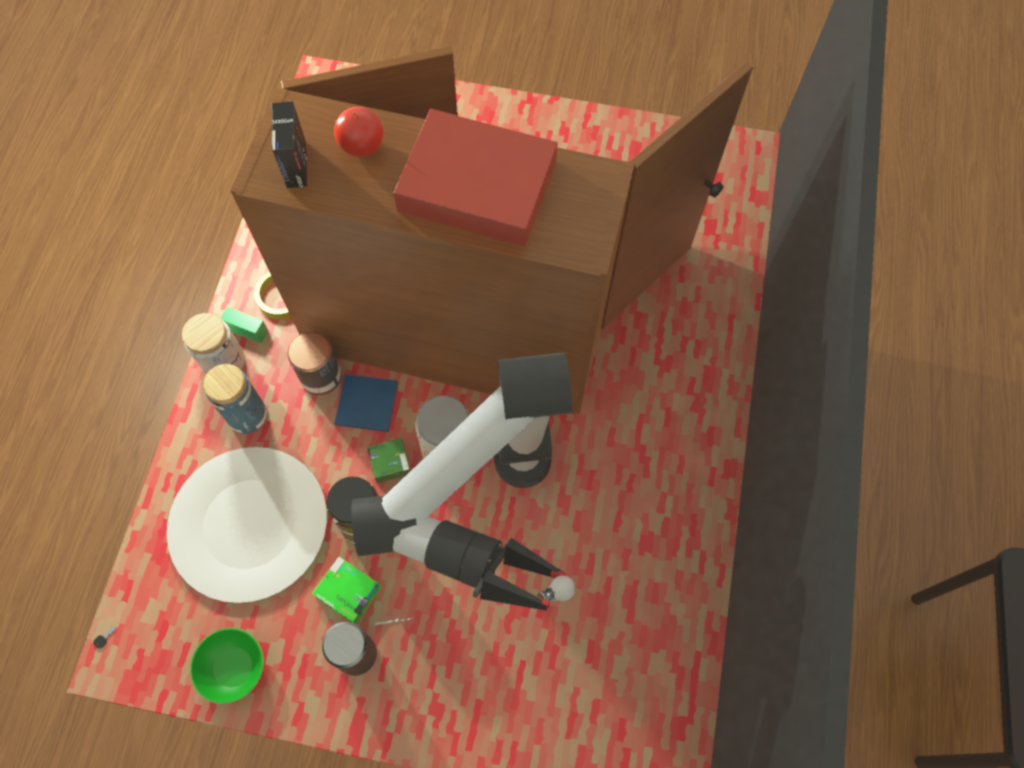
- If I'm looking through this camera, how far away is the box at 389,460?
- about 1.6 m
- How far apart are the jar at 235,399 and the box at 389,460 in real space, point to point?
- about 0.3 m
- For point 646,60 and the bulb at 558,589, how much farther from the camera is the first?
- about 1.8 m
- Estimate the camera's range to the jar at 235,399.
- about 1.5 m
- Which is the more distant of point 1003,220 and point 480,163?
- point 1003,220
